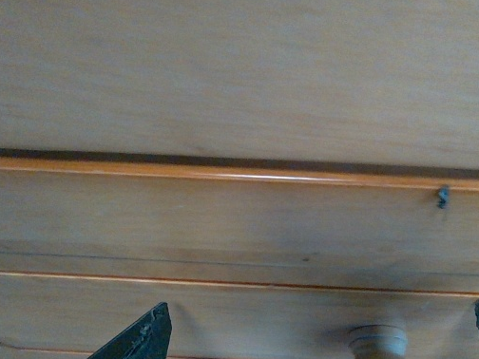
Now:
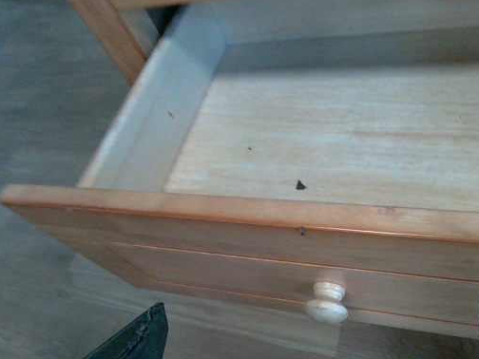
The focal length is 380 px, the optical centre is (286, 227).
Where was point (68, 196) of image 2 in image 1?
out of view
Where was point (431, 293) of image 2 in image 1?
out of view
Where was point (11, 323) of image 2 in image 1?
out of view
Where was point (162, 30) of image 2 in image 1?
out of view
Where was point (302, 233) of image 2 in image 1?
moved
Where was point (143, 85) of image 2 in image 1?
out of view
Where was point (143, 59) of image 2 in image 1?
out of view
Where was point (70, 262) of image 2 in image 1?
out of view
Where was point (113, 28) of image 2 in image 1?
out of view
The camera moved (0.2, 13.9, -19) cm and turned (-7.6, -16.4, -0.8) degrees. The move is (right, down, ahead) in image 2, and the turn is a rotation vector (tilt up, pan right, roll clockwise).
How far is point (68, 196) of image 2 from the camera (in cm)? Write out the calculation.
In image 1: out of view, so can't triangulate
Depth by eye ≈ 21.0 cm
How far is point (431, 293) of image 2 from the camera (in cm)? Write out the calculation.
In image 1: out of view, so can't triangulate
Depth by eye ≈ 19.8 cm
